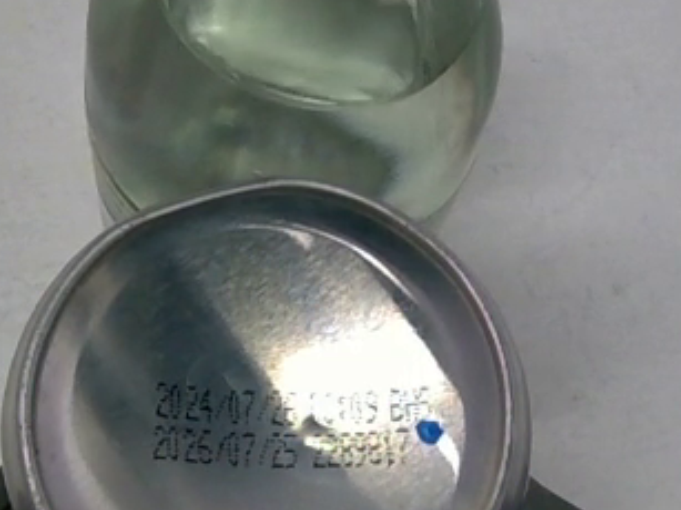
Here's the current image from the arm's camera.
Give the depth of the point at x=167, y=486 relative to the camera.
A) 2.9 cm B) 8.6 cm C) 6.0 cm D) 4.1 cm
B) 8.6 cm
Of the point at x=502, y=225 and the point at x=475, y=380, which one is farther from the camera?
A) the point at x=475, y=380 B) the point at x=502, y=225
B) the point at x=502, y=225
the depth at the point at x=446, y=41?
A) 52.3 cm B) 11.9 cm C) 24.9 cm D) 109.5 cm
B) 11.9 cm
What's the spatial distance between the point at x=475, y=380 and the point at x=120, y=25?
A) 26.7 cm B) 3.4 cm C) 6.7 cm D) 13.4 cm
C) 6.7 cm
